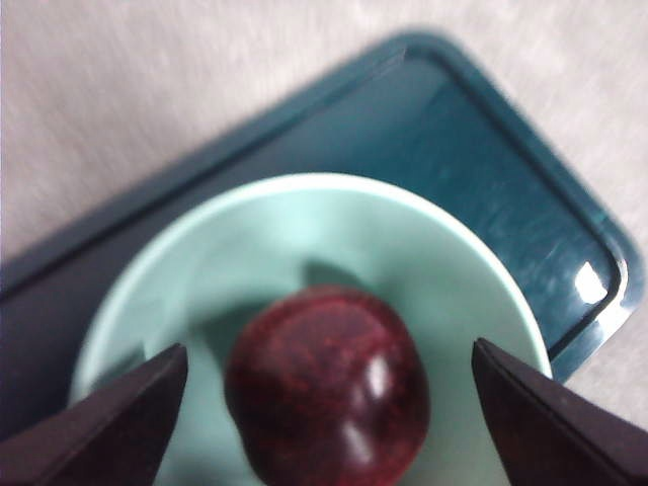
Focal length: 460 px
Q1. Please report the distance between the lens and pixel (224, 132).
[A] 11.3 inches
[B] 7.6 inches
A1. [B] 7.6 inches

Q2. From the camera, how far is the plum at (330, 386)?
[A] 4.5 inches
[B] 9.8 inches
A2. [A] 4.5 inches

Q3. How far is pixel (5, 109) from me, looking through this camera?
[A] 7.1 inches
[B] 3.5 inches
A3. [A] 7.1 inches

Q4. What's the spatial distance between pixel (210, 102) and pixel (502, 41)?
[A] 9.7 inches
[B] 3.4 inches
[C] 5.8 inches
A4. [C] 5.8 inches

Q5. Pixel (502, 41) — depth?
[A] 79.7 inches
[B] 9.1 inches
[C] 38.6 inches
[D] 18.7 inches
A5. [B] 9.1 inches

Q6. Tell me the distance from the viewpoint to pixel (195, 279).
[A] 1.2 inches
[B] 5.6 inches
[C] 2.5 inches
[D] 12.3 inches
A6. [B] 5.6 inches

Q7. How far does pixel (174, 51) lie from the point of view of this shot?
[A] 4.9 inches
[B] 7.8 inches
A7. [B] 7.8 inches

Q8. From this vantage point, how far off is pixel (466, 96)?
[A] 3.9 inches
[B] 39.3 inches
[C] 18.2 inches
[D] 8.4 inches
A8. [D] 8.4 inches

